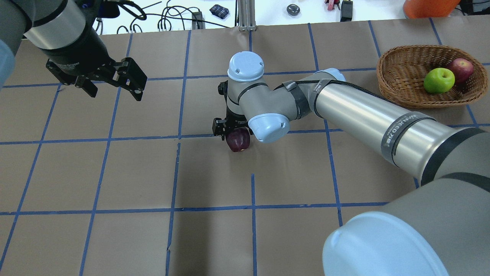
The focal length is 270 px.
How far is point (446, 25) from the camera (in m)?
1.034
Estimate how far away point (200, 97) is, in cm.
95.1
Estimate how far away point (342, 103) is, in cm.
45.6
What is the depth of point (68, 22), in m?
0.333
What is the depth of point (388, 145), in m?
0.360
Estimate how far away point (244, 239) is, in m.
0.748
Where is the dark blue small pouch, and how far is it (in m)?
(219, 11), 1.209 m
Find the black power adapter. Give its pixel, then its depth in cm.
(346, 13), 115.4 cm
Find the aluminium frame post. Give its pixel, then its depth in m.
(245, 8), 0.974 m
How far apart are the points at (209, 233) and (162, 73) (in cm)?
60.3
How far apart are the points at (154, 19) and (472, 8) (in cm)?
134.7
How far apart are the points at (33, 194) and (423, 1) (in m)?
1.555
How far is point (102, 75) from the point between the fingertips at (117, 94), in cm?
9.0
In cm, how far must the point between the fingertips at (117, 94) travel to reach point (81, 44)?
16.3
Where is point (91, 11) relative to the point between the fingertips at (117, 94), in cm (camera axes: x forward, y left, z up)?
-14.4, -3.3, 9.4
